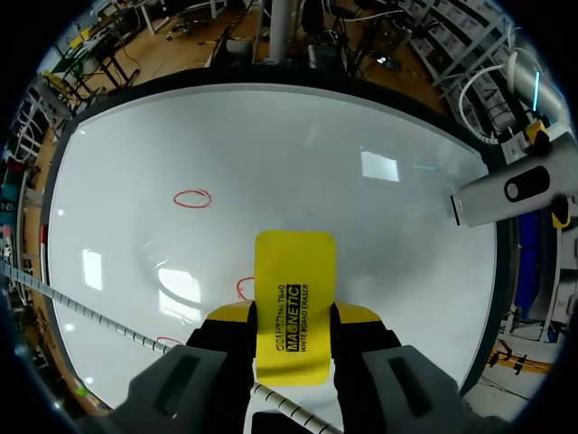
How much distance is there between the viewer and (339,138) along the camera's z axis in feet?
0.625

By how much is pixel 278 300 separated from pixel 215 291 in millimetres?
91

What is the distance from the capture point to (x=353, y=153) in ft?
0.623

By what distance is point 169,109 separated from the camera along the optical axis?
0.572 feet

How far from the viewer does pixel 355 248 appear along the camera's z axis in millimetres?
176

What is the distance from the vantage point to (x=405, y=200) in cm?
19.0

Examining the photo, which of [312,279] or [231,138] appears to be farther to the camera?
[231,138]

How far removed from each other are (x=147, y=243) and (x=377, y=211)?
24.2 centimetres

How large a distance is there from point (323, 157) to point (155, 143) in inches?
7.70

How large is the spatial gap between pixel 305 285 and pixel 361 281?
0.326 ft

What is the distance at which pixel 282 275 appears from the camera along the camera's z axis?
0.098 m

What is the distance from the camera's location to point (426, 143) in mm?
209

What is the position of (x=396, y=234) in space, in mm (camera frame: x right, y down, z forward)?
(111, 14, 183)

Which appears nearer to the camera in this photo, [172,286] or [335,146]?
[172,286]

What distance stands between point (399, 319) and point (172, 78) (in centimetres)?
45.2

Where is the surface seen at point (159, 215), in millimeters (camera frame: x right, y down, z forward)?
(-136, -6, 159)

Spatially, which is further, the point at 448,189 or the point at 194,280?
the point at 448,189

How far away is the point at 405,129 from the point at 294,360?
0.922ft

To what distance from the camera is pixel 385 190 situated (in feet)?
0.617

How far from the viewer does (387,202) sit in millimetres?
187

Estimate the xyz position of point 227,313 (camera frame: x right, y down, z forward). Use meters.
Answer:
(-0.033, 0.046, 0.083)

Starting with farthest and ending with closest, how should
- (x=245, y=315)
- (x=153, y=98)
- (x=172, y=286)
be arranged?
(x=153, y=98), (x=172, y=286), (x=245, y=315)

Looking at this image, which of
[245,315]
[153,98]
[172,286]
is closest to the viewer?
[245,315]
